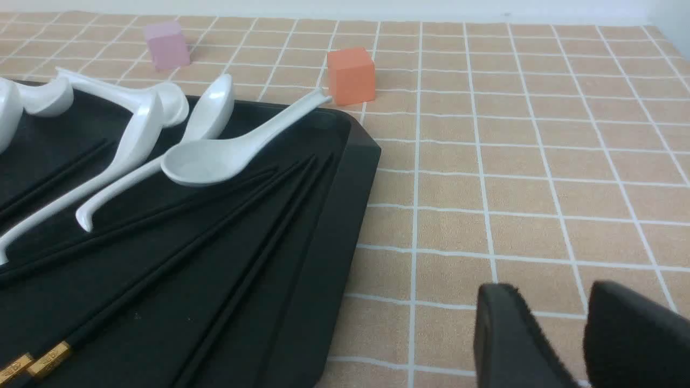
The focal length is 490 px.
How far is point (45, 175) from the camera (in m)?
0.398
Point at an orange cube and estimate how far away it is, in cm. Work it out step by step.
Position in the image: (350, 75)
Edge pixels: (349, 48), (353, 104)
Size in the image = sqrt((353 - 349)^2 + (104 - 48)^2) = 56 px
True size ≈ 5.1 cm
Depth = focal length * true size / size in the image = 490 * 5.1 / 56 = 44.6 cm
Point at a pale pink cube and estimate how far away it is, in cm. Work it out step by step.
Position in the image: (166, 44)
Edge pixels: (161, 23), (174, 68)
Size in the image = sqrt((174 - 161)^2 + (68 - 23)^2) = 47 px
True size ≈ 5.1 cm
Depth = focal length * true size / size in the image = 490 * 5.1 / 47 = 53.2 cm
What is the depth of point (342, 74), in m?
0.442
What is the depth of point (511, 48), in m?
0.546
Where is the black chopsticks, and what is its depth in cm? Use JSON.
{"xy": [215, 230], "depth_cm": 33.9}
